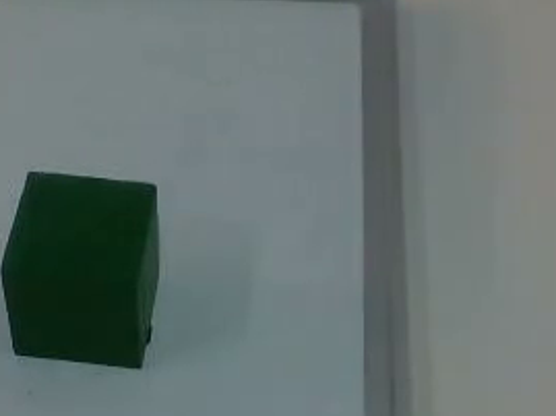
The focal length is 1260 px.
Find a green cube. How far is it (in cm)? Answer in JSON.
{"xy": [79, 268], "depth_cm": 43.7}
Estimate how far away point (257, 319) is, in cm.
48.5
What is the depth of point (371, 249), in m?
0.507
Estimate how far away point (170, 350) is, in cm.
47.6
